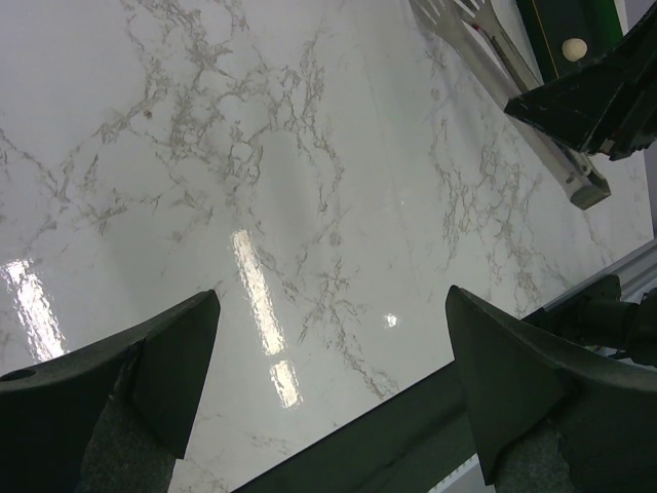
<question>What's the camera depth reading for pixel 418,470? [cm] No need to be exact.</question>
<answer>41</answer>
<question>Next, the distance between pixel 399,347 and pixel 418,470. [cm] No need to be exact.</question>
<answer>13</answer>
<question>Which of these is closer to the viewer: pixel 376,338 or pixel 259,288?</question>
<answer>pixel 259,288</answer>
<question>What depth would a depth sensor at the camera report for pixel 426,238? [cm] No need to be exact.</question>
<answer>42</answer>
<question>Say which is nearer to the lens: pixel 589,367 or pixel 79,118.</question>
<answer>pixel 589,367</answer>
<question>Give the depth of pixel 399,347 relative to the camera. [cm] No need to be exact.</question>
<answer>40</answer>
<question>How much distance lies between pixel 589,367 and pixel 376,338, point to point? [cm] No need to be exact.</question>
<answer>32</answer>
<question>Estimate the distance that separates pixel 259,288 and pixel 426,238. [cm] No need to be exact.</question>
<answer>18</answer>
